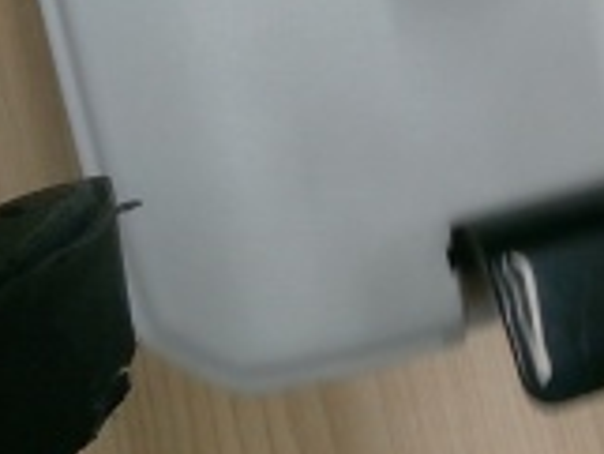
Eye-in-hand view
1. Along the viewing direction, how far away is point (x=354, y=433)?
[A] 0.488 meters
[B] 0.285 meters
B
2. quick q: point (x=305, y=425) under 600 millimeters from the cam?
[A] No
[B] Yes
B
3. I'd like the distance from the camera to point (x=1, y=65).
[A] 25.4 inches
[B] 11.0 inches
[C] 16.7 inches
B
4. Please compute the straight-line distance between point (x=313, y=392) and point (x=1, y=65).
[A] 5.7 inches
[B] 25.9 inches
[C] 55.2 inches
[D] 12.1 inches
A
